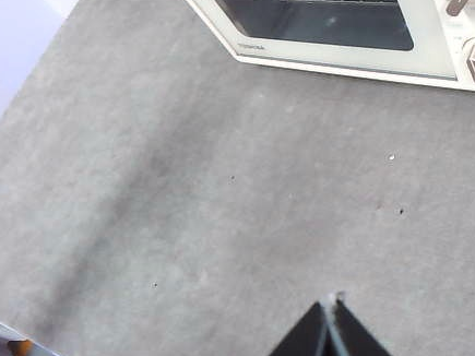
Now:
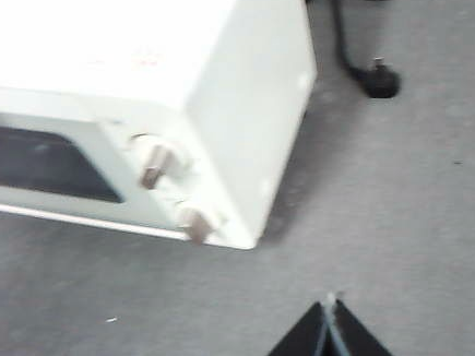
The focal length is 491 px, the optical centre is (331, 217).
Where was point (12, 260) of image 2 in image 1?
[312, 112]
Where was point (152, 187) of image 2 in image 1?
[456, 13]
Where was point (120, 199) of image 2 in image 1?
[409, 45]
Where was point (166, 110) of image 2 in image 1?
out of view
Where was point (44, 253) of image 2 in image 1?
[335, 107]
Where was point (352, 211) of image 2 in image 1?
out of view
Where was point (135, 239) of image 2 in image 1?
[410, 95]
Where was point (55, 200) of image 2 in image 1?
[352, 55]
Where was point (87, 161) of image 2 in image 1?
[397, 2]
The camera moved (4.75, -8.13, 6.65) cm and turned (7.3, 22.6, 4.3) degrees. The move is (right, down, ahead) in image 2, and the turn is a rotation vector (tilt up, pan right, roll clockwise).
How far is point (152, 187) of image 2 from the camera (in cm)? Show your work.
Same point in image 1: (456, 13)
Lens distortion: small
Corrected for the turn = (456, 13) rotated by (-7.3, -22.6, -4.3) degrees = (246, 85)
Disparity in y = 85 − 187 = -102 px
Pixels from centre = 85 − 217 = -132 px
Depth = (focal length × move down − pixels from centre × move ahead) / disparity = (491 × (-8.13) − (-132) × 6.65) / (-102) = (-3991.83 − (-877.8)) / (-102) = -3114.03 / (-102) = 30.5 cm
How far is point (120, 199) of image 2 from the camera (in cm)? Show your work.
Same point in image 1: (409, 45)
Lens distortion: small
Corrected for the turn = (409, 45) rotated by (-7.3, -22.6, -4.3) degrees = (202, 113)
Disparity in y = 113 − 199 = -86 px
Pixels from centre = 113 − 217 = -104 px
Depth = (focal length × move down − pixels from centre × move ahead) / disparity = (491 × (-8.13) − (-104) × 6.65) / (-86) = (-3991.83 − (-691.6)) / (-86) = -3300.23 / (-86) = 38.4 cm
